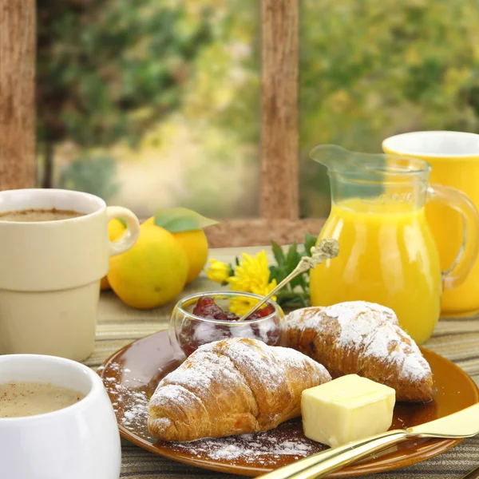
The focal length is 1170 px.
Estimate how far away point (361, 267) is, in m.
0.870
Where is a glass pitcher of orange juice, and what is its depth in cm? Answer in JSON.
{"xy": [388, 238], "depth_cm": 86.9}
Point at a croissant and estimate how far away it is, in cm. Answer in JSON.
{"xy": [231, 390], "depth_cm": 70.0}
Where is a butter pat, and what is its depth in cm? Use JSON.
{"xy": [346, 409], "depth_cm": 68.0}
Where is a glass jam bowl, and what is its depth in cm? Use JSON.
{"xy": [219, 329], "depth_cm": 76.2}
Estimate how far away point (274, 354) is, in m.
0.727
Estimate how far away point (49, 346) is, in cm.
83.1
